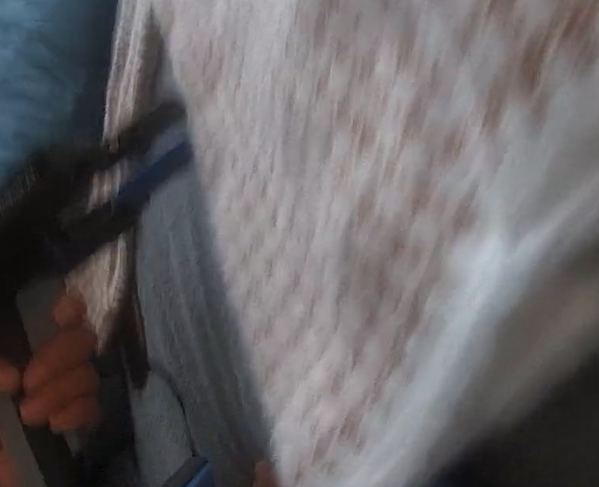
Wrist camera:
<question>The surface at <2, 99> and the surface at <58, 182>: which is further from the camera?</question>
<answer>the surface at <2, 99></answer>
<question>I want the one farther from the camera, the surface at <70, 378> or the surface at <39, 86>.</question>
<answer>the surface at <39, 86></answer>
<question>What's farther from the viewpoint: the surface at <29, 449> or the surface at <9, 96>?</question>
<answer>the surface at <9, 96></answer>
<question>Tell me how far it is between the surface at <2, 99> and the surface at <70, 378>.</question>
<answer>53.9 centimeters</answer>
